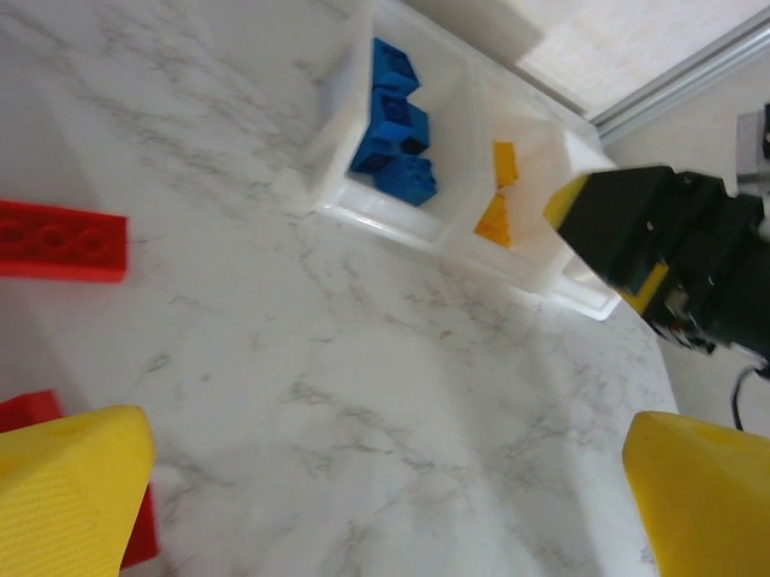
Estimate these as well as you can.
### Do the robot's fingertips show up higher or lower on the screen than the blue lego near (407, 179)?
lower

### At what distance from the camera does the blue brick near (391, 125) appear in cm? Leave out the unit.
35.3

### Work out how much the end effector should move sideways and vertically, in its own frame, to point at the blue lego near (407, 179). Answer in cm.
right by 1.2 / down by 3.7

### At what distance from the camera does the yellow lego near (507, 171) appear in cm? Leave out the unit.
47.7

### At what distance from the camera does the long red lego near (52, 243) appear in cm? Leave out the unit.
22.4

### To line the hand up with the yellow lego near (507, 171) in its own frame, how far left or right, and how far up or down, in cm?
right by 11.7 / down by 6.1

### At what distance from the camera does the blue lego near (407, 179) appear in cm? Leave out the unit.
37.0

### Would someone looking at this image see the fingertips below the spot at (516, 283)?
yes

